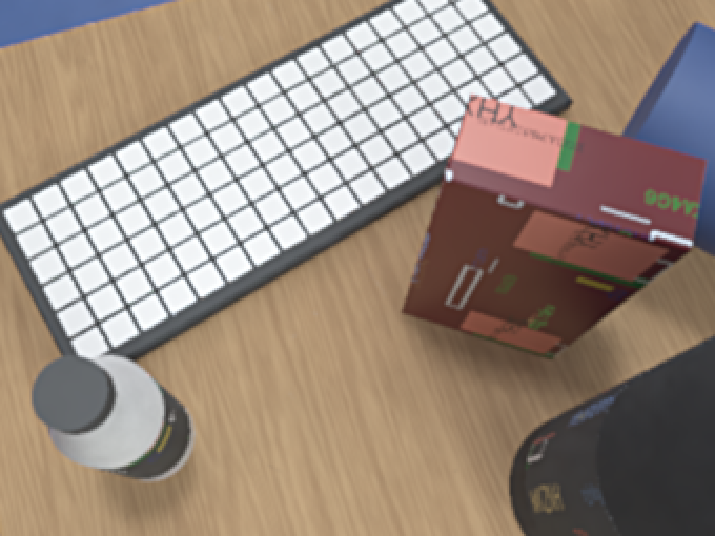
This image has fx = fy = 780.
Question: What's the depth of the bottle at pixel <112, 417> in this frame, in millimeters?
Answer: 323 millimetres

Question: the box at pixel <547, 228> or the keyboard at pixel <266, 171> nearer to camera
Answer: the box

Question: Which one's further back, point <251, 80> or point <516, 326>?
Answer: point <251, 80>

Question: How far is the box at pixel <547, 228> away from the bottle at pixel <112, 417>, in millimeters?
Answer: 193 millimetres

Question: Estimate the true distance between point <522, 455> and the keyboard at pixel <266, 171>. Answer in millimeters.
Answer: 228 millimetres

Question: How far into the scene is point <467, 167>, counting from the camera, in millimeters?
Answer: 297 millimetres

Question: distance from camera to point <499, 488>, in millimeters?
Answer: 448 millimetres

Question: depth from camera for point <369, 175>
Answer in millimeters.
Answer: 489 millimetres

